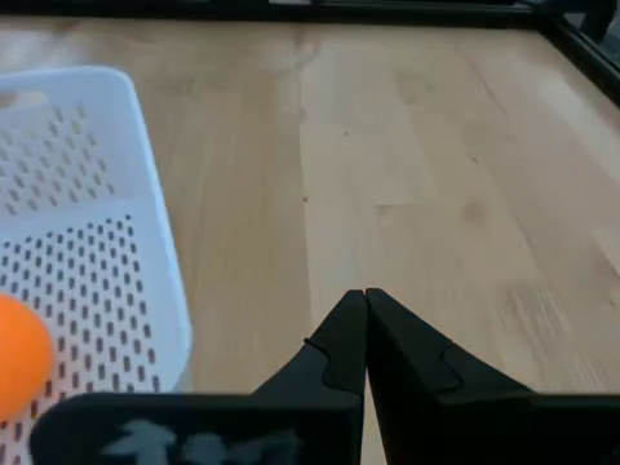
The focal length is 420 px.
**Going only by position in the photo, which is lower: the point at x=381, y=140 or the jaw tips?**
The jaw tips.

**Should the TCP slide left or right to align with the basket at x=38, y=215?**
Left.

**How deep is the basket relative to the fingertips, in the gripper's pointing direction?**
5.6 inches.

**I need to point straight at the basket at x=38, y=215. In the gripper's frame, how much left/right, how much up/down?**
Left by 7.1 inches; down by 0.8 inches.

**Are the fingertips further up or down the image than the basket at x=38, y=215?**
Down.

